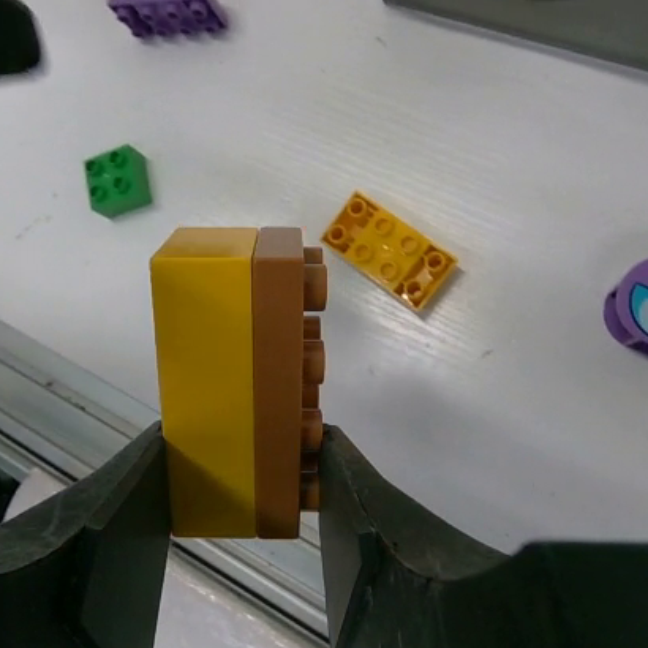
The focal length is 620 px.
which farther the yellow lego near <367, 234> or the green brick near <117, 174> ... The green brick.
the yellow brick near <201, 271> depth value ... 11 centimeters.
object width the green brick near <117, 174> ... 3 centimeters.
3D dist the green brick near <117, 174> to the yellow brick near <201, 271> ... 27 centimeters.
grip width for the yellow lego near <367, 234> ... 3 centimeters.
